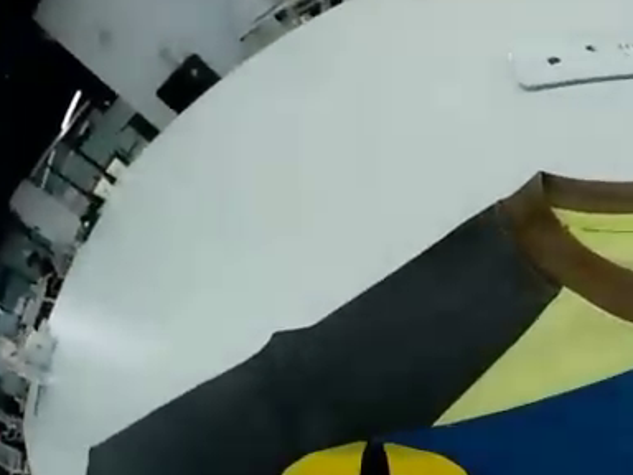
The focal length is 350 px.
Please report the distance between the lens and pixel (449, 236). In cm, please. 14.6 cm
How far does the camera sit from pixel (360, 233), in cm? 18.8 cm
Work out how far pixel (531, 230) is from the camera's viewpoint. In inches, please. 4.8 in
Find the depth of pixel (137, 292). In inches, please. 14.9 in
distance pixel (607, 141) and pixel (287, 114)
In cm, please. 31.0 cm
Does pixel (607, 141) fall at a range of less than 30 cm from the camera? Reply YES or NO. YES
